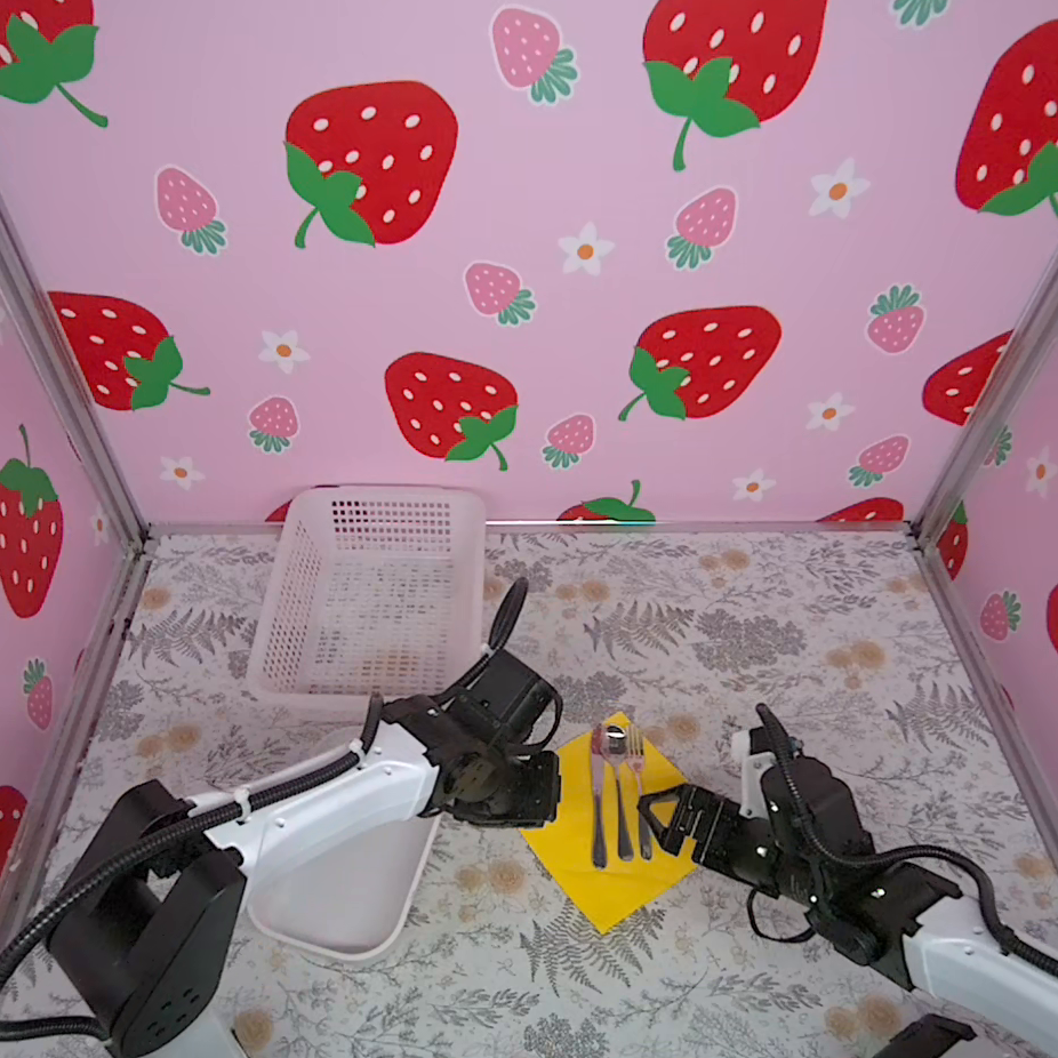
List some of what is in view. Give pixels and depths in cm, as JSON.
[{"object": "white perforated plastic basket", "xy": [369, 587], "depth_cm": 117.0}]
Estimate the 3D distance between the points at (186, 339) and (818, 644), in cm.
90.8
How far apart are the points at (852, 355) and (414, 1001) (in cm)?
92.8
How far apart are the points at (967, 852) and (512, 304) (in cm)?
82.0
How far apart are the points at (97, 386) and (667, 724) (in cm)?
85.3
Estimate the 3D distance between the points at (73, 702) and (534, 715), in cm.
71.5
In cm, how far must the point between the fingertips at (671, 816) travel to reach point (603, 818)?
10.7
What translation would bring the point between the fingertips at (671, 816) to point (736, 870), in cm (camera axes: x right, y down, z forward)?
3.6, 2.2, -10.7
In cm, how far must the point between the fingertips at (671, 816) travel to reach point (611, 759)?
13.3
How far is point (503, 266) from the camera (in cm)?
98.2
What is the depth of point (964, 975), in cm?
55.9
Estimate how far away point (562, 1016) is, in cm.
81.9
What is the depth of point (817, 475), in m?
1.225
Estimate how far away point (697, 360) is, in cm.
107.0
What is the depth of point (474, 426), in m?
1.153
